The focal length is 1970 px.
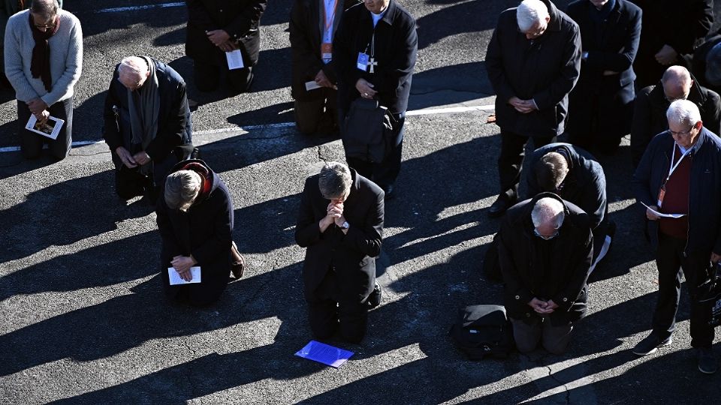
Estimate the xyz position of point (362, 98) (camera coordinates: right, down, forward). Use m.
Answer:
(0.02, -0.92, 17.50)

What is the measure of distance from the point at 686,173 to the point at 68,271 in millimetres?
5616

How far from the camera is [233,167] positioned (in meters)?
19.4

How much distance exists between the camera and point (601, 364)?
14.8 m

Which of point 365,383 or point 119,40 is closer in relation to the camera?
point 365,383

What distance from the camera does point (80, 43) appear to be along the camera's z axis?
19422 mm

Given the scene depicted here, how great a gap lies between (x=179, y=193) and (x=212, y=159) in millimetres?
4578

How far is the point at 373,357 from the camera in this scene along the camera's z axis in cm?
1505

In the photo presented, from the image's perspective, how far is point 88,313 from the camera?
15.8m

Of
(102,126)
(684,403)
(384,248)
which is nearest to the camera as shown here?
(684,403)

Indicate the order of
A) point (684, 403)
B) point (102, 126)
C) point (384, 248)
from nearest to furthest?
point (684, 403)
point (384, 248)
point (102, 126)

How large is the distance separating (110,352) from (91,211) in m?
3.37

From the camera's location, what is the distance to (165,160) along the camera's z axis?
17.9m

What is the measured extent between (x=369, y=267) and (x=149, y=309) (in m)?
1.99

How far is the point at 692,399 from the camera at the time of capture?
14.2 m

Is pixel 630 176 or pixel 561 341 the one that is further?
pixel 630 176

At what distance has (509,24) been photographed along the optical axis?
1681cm

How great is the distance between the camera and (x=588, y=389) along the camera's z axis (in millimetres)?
14383

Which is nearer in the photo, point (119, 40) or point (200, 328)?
point (200, 328)

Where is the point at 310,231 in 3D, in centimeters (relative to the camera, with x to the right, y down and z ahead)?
(-38, 22, 1484)

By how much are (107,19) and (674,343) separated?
11.2 meters

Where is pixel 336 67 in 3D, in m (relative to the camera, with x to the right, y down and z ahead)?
(-0.22, -1.22, 17.84)

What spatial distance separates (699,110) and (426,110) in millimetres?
5552
